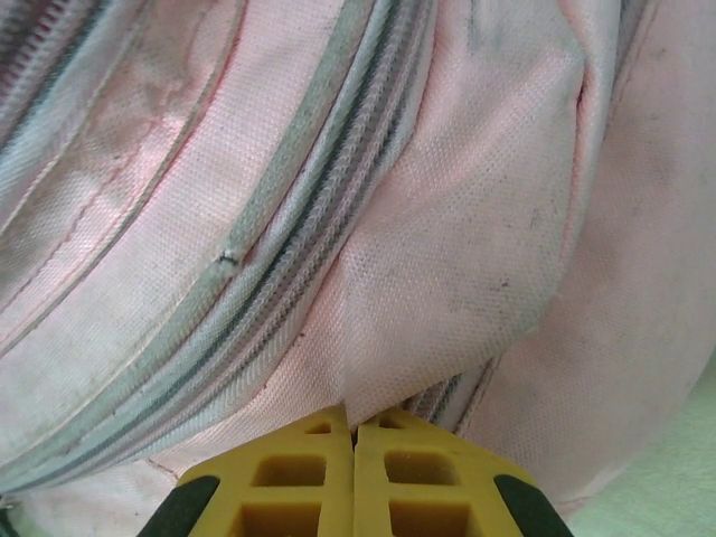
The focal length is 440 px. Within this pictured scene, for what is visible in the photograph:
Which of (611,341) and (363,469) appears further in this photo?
(611,341)

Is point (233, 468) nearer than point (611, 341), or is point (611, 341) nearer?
point (233, 468)

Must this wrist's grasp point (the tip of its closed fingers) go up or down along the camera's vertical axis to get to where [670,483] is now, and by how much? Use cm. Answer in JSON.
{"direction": "down", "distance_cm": 2.9}

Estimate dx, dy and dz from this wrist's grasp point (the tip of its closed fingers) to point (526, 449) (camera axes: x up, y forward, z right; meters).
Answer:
(-0.006, 0.007, 0.037)

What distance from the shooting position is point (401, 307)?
8.0 cm

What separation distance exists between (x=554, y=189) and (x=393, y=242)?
0.033 meters

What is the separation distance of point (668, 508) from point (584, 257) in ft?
0.298

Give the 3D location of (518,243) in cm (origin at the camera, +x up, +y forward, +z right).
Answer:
(0.4, 8.2, 3.0)

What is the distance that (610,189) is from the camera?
97mm

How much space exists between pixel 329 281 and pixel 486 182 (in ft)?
0.112

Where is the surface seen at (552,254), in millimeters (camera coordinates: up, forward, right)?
(2, 83, 37)

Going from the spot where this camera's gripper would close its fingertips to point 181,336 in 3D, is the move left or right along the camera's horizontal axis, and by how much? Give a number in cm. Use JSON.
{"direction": "left", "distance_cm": 3.8}

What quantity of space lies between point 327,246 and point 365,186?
1.3cm

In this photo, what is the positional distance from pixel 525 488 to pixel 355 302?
0.040 meters

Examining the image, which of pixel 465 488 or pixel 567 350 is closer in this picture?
pixel 465 488

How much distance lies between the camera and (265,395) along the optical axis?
92mm

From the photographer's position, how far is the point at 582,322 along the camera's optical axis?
0.323 ft

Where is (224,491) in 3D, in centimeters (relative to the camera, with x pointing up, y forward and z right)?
(-3.1, 6.0, -1.9)

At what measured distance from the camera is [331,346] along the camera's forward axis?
0.279ft

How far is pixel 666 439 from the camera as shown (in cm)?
13.1

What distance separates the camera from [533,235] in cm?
8.2

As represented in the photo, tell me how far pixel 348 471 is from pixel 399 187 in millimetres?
48

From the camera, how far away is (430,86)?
0.263 ft

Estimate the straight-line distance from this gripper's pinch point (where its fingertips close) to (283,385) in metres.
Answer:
0.020

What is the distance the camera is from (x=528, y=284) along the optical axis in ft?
0.272
